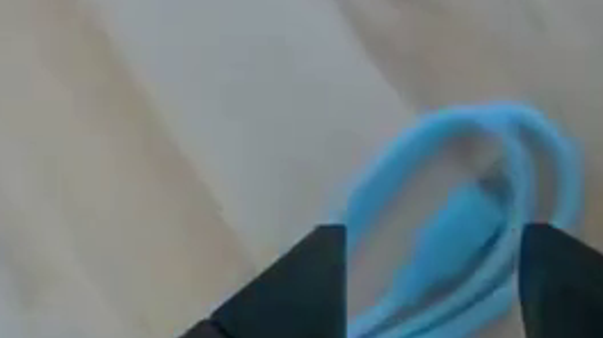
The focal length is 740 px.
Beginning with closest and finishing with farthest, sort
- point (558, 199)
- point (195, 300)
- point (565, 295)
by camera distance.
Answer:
point (565, 295) < point (558, 199) < point (195, 300)

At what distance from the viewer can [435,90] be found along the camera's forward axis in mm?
130

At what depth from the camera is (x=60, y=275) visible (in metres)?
0.170

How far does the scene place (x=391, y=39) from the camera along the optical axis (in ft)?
0.439

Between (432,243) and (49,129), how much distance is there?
3.68 inches

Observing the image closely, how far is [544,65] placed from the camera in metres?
0.121

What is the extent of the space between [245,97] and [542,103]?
0.191ft

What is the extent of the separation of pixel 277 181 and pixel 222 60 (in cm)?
2.8

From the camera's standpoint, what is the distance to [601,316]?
0.075m

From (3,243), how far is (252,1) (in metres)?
0.083

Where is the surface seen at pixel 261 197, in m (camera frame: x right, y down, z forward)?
(-0.007, 0.005, 0.146)

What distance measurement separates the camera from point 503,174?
0.406 ft

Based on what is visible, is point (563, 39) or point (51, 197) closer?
point (563, 39)

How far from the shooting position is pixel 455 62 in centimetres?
12.8

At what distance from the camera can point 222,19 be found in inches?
5.94

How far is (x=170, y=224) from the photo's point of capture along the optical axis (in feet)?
0.514

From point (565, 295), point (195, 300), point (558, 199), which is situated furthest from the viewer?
point (195, 300)

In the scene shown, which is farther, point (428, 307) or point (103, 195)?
point (103, 195)

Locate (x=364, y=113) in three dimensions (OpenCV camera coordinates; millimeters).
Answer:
(12, -10, 136)

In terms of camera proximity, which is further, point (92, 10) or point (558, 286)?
point (92, 10)

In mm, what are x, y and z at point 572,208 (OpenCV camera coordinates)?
(45, 7, 118)

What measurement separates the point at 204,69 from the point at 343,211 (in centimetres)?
4.2

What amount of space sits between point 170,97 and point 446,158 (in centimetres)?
6.1
